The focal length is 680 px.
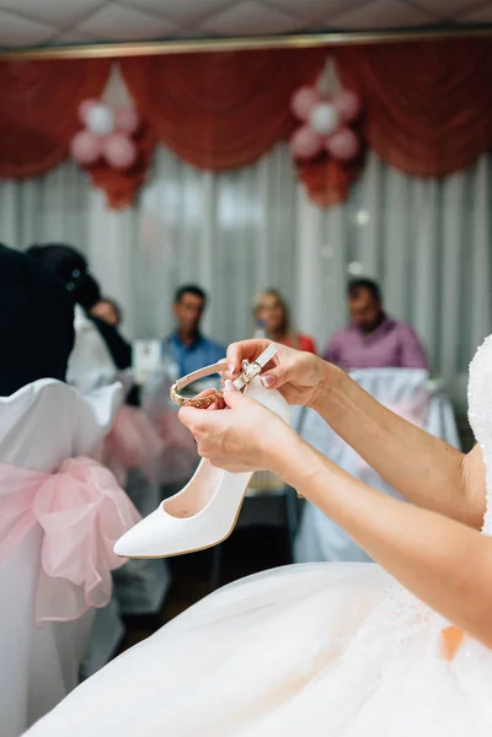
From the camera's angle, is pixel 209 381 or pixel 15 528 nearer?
pixel 15 528

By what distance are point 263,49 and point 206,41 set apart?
0.38 m

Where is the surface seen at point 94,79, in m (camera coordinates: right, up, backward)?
(-1.02, 1.95, -4.61)

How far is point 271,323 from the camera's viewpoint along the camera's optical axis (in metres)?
3.97

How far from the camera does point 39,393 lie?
1.15 metres

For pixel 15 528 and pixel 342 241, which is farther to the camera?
pixel 342 241

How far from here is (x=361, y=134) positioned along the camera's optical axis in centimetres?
448

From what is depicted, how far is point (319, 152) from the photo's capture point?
445cm

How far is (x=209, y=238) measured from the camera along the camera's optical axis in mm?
4770

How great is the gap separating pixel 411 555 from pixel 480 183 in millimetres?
4285

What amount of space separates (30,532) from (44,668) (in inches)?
10.0

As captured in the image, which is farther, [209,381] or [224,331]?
[224,331]

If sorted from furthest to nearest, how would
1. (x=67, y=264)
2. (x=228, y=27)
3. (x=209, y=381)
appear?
1. (x=228, y=27)
2. (x=209, y=381)
3. (x=67, y=264)

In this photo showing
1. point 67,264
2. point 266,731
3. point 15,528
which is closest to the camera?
point 266,731

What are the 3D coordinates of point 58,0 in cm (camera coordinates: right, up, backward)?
(-108, 212, -393)

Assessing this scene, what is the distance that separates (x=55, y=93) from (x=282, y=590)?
176 inches

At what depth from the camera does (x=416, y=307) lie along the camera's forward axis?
461 cm

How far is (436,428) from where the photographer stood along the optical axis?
2387mm

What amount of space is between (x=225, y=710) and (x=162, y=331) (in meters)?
4.21

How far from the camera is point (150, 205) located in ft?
15.8

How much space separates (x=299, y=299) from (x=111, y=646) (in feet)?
10.4

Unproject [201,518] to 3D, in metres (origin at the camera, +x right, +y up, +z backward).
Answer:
(-0.06, -0.22, -0.98)

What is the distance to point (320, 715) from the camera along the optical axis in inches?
27.5
